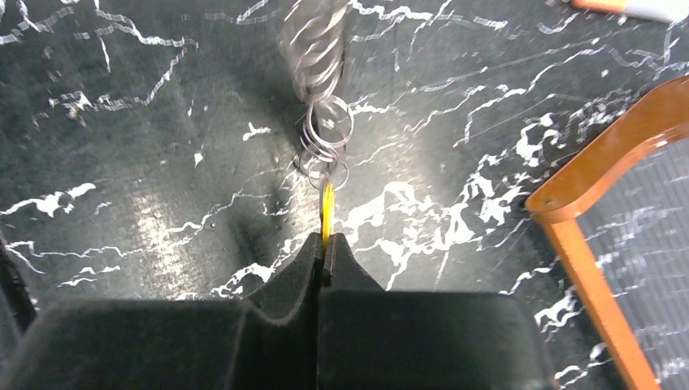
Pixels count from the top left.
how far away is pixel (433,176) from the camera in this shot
Approx. 23.7 cm.

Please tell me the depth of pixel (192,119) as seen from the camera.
Approx. 19.2 cm.

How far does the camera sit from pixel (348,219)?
Approx. 22.1 cm.

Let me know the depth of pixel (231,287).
Approx. 20.1 cm.

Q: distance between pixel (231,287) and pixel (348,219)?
Approx. 8.0 cm.

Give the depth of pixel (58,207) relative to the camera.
Approx. 17.5 cm.

